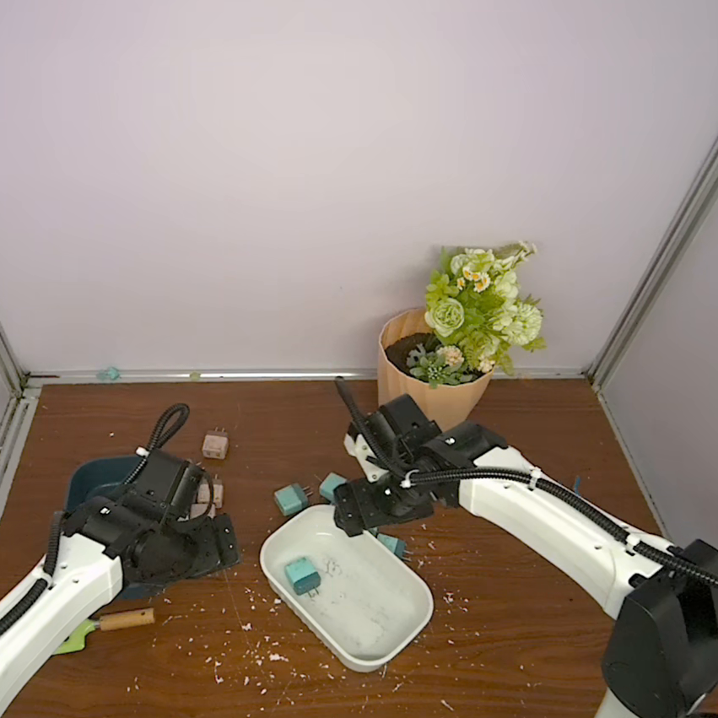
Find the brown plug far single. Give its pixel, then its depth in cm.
(214, 443), 110.0 cm
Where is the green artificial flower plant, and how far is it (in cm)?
(477, 317), 93.4 cm
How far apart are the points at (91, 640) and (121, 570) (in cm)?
40.5
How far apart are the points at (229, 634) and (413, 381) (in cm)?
48.3
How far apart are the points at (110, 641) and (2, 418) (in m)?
0.574
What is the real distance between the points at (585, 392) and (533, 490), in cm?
81.6
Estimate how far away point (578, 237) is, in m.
1.035
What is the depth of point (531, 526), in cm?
54.8
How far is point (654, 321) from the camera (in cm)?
110.8
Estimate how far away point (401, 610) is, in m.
0.913
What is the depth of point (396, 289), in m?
1.094
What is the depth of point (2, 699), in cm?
45.6
